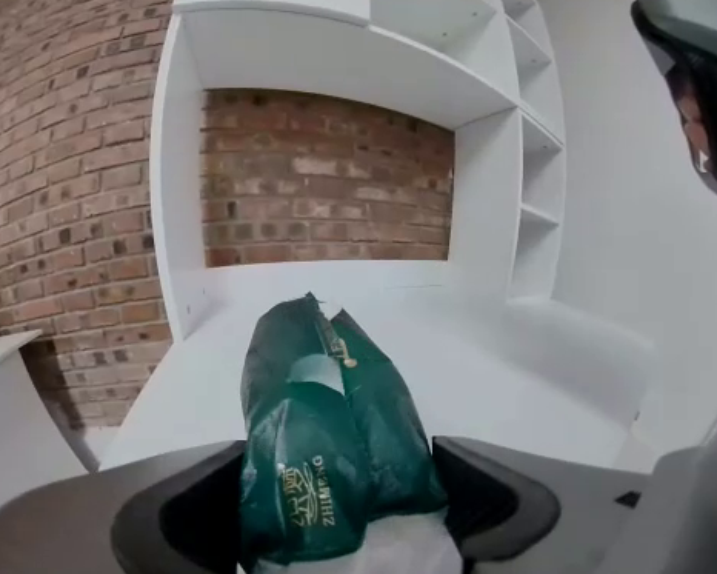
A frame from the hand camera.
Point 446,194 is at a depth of 80.8 centimeters.
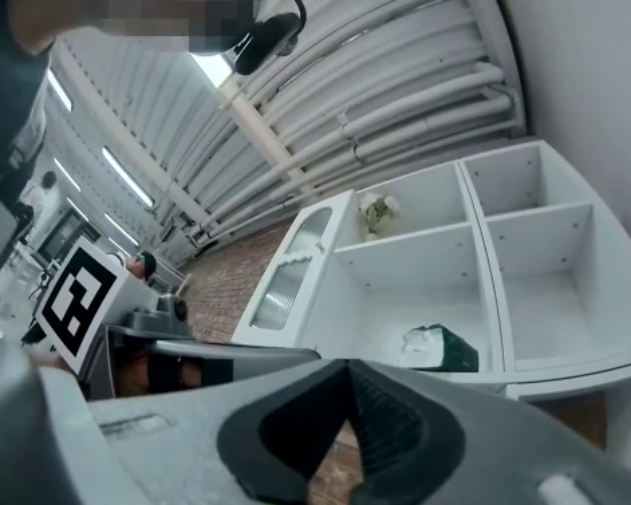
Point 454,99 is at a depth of 96.2 centimeters.
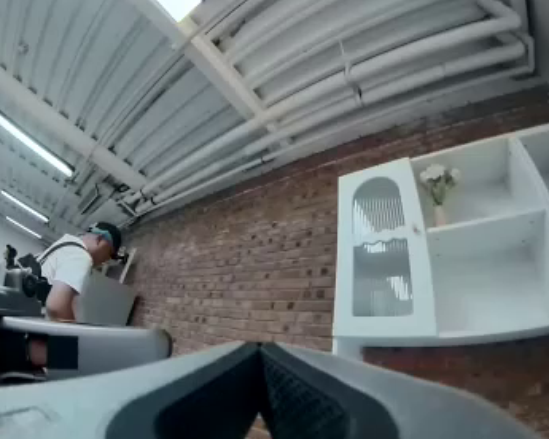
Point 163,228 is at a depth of 275.7 centimeters.
